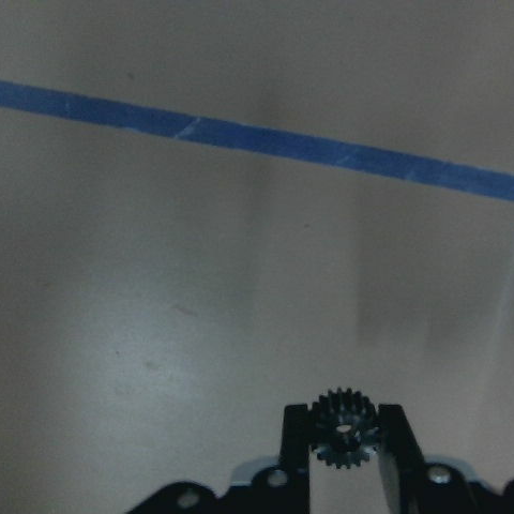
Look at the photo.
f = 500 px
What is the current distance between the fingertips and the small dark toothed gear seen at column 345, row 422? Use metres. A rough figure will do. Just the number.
0.01
